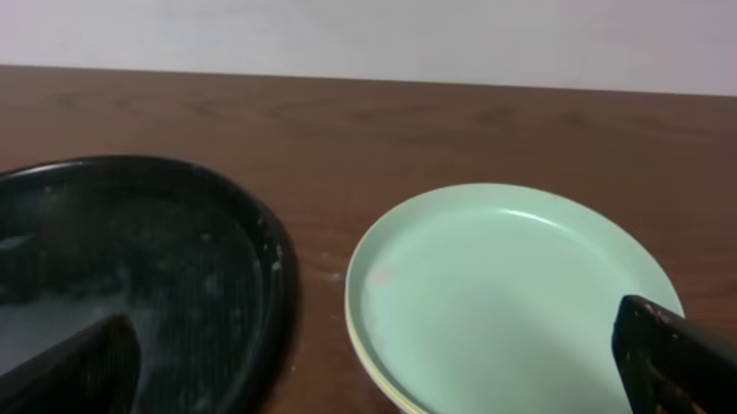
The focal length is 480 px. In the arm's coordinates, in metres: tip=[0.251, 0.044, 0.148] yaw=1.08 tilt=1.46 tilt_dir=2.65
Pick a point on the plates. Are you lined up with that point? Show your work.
Plates: at (515, 304)
Spot straight below the gripper: below the picture
Error right in the picture ≈ 0.087 m
Error up in the picture ≈ 0.146 m
Picture right, in the arm's axes = (cos(yaw), sin(yaw)) = (cos(1.08), sin(1.08)) = (0.471, 0.882)
Picture up, in the arm's axes = (-sin(yaw), cos(yaw)) = (-0.882, 0.471)
Move = error right × picture right + error up × picture up = 0.087 × (0.471, 0.882) + 0.146 × (-0.882, 0.471) = (-0.088, 0.145) m
Goal = tip + move = (0.251, 0.044) + (-0.088, 0.145) = (0.163, 0.189) m
Distance to move = √((-0.088)² + 0.145²) = 0.170 m
Lined up (within 0.02 m)? 0.170 ≥ 0.02, so no
